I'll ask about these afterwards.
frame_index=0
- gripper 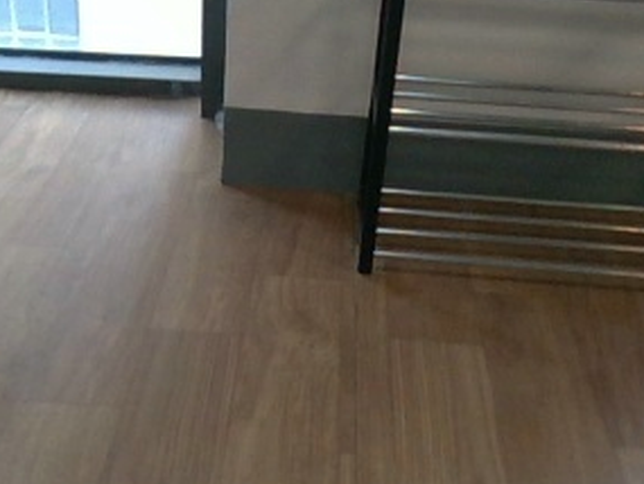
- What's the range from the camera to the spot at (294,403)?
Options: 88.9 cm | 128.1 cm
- 88.9 cm
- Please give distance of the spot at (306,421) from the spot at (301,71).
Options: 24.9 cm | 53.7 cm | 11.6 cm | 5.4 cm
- 53.7 cm
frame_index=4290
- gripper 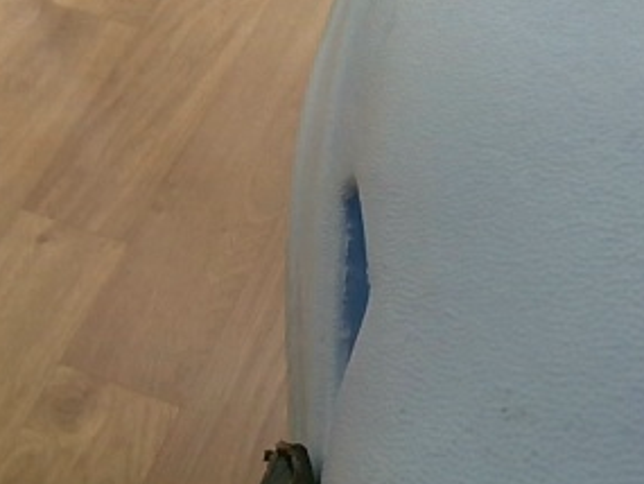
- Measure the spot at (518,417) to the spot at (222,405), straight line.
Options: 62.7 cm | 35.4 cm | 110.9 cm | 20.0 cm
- 62.7 cm
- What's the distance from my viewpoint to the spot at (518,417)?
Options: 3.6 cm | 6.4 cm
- 6.4 cm
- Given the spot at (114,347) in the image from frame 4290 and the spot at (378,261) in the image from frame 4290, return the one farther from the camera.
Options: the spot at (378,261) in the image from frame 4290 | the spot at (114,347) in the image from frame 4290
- the spot at (114,347) in the image from frame 4290
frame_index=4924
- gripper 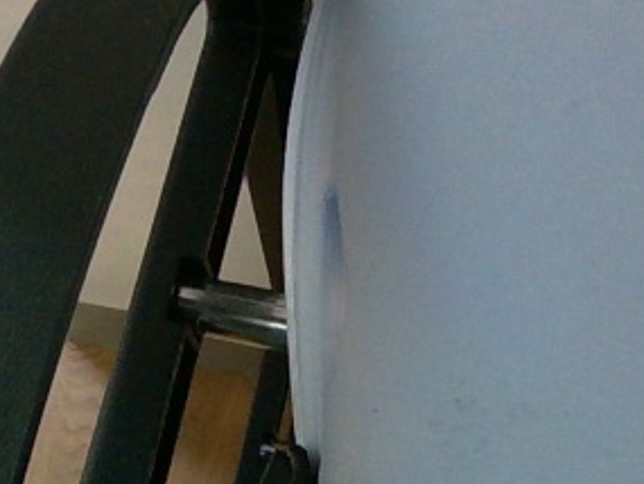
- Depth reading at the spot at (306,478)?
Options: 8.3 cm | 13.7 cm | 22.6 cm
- 8.3 cm
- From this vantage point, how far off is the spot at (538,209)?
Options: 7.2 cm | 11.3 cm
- 7.2 cm
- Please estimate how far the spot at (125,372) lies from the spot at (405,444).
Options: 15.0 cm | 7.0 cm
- 7.0 cm
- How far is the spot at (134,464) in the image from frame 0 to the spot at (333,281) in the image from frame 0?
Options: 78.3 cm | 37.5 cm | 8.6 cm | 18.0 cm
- 37.5 cm
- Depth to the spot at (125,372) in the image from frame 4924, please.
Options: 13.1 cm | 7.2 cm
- 13.1 cm
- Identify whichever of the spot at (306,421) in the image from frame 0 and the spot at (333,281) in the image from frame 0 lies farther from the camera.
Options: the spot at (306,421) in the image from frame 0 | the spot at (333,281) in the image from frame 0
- the spot at (333,281) in the image from frame 0
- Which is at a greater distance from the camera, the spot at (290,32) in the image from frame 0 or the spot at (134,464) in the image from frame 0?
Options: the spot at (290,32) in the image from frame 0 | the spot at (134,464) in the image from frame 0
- the spot at (290,32) in the image from frame 0
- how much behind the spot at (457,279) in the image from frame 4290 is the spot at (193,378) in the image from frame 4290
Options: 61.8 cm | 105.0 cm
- 61.8 cm
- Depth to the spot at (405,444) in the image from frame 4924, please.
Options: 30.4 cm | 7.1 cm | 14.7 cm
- 7.1 cm
